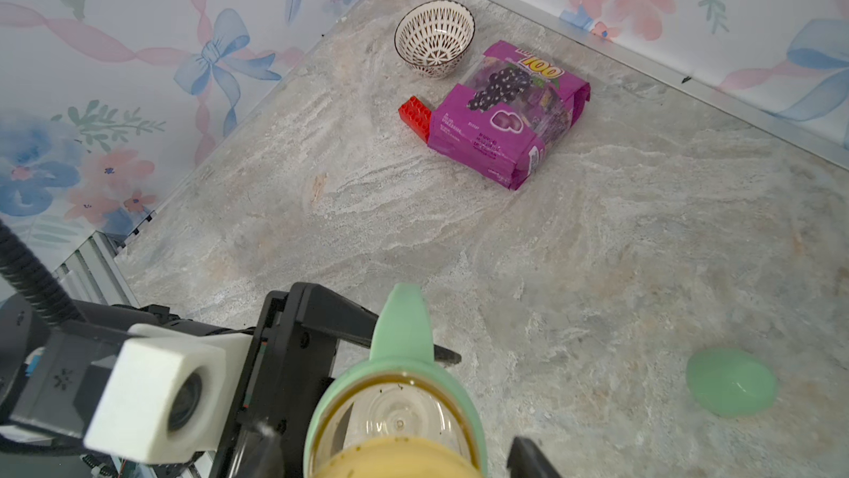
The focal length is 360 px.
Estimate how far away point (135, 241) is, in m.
0.59
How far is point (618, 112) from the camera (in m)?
0.48
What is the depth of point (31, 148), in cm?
49.2
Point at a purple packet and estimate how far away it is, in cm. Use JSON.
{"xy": [506, 112], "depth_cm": 42.9}
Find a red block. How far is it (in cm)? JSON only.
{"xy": [416, 114], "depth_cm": 52.3}
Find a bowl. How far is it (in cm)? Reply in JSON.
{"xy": [437, 25], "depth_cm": 54.5}
